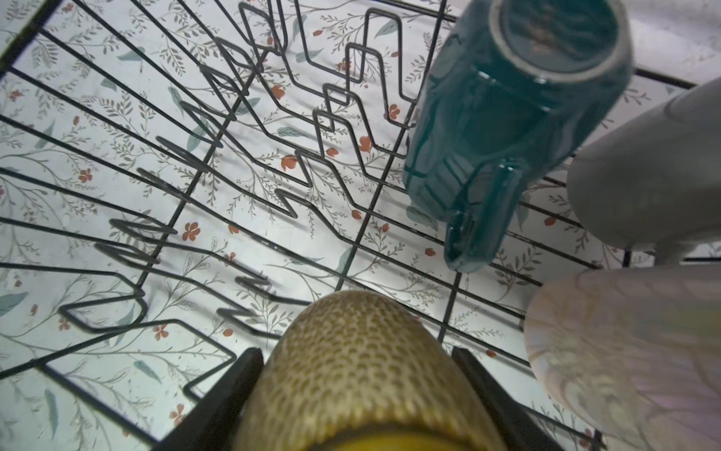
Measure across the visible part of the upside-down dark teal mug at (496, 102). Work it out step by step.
Actual size ≈ 7.1 cm
Edges: (437, 56), (566, 158)
Apparent size = √((566 - 437)² + (158 - 56)²) = 164 px
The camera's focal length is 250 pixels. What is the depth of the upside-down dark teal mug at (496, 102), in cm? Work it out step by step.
Depth = focal length · actual size / apparent size = 250 · 7.1 / 164 = 10.8 cm
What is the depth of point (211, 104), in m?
0.259
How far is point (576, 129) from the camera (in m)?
0.098
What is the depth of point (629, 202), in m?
0.156
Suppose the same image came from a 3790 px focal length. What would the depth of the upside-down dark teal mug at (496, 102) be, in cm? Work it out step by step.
Depth = focal length · actual size / apparent size = 3790 · 7.1 / 164 = 164.1 cm
